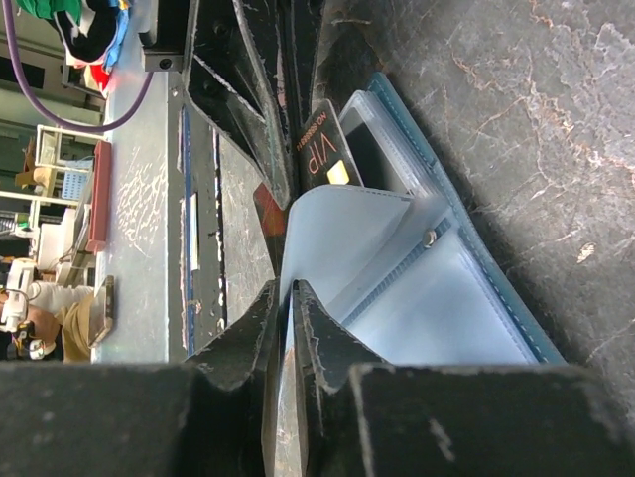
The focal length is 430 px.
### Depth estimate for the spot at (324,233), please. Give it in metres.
Approximately 0.133 m.

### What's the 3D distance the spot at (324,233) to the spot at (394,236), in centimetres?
Approximately 2.8 cm.

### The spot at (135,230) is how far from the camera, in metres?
Approximately 0.540 m.

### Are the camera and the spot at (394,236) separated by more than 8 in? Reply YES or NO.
NO.

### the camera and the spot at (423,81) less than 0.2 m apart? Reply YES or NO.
YES.

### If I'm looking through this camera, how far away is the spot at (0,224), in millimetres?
Approximately 3376 mm.

